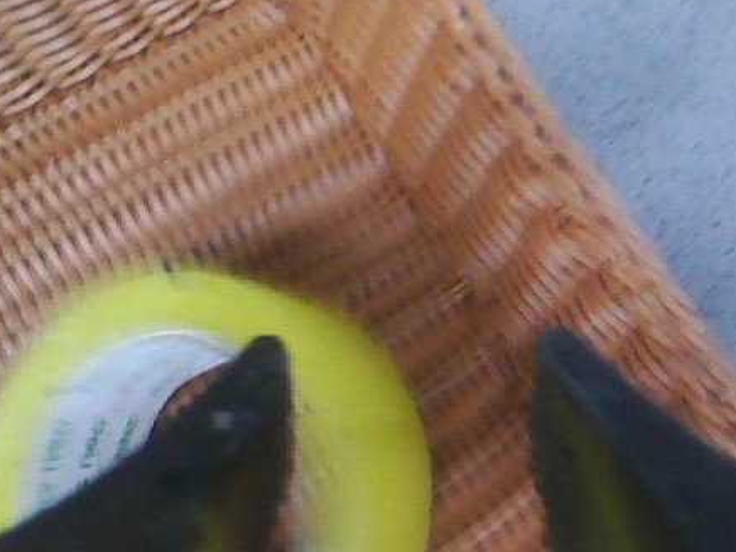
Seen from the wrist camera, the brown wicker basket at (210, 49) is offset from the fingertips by 2.8 inches to the left.
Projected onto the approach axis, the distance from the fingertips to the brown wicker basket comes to 8.2 inches.
